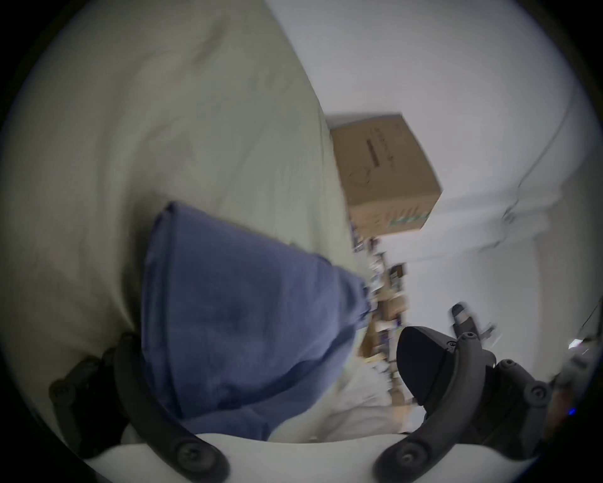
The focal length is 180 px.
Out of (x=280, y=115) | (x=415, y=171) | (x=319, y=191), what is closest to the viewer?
(x=280, y=115)

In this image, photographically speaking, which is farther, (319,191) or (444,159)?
(444,159)

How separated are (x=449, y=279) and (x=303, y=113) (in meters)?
3.767

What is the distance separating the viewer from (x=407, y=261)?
9.858 feet

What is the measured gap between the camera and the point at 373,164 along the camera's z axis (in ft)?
2.654

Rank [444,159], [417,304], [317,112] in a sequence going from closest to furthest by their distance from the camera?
[317,112], [444,159], [417,304]

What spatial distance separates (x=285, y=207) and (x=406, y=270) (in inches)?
137.40

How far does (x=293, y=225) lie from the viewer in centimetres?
19.2

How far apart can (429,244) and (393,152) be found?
2693 millimetres

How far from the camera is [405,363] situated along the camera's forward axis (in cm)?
6.6

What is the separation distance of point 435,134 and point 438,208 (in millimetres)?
1407

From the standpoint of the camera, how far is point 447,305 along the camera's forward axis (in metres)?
2.525

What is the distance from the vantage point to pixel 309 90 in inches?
21.86

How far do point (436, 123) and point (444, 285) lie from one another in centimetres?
303.7

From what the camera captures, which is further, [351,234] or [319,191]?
[351,234]

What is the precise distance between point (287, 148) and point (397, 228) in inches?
42.13

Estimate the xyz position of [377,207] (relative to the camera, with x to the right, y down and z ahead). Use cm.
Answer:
(36.3, -16.6, 79.3)

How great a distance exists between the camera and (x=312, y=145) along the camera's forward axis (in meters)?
0.347

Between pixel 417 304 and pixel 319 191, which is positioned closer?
pixel 319 191

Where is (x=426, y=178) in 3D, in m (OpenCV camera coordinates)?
(0.594, -0.303, 0.679)

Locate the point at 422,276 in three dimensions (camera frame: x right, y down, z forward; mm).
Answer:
(2282, 653, 2833)

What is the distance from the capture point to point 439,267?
2752mm

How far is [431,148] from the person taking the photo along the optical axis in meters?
1.056
